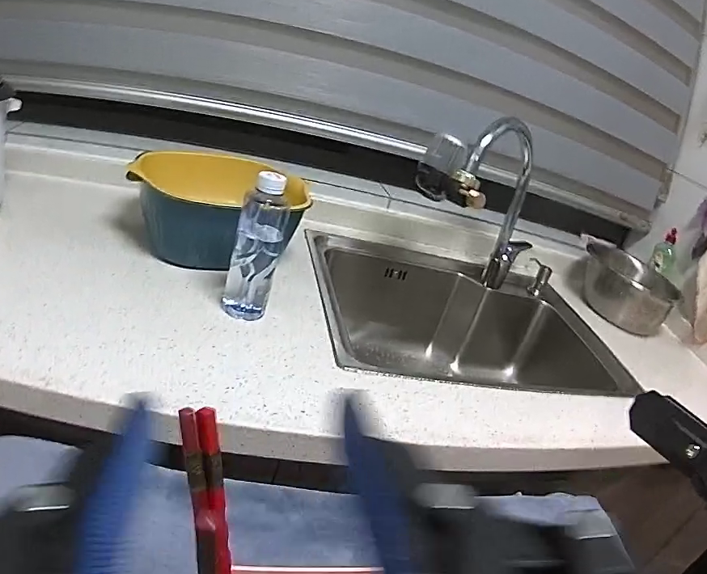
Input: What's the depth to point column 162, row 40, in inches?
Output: 31.4 in
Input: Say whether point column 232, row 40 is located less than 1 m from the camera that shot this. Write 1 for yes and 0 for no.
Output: 1
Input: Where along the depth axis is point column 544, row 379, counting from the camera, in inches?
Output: 38.6 in
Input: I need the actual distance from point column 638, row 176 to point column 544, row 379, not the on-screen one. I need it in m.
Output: 0.615 m
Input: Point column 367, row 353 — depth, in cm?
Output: 98.5 cm
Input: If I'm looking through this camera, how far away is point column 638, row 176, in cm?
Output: 114.5 cm
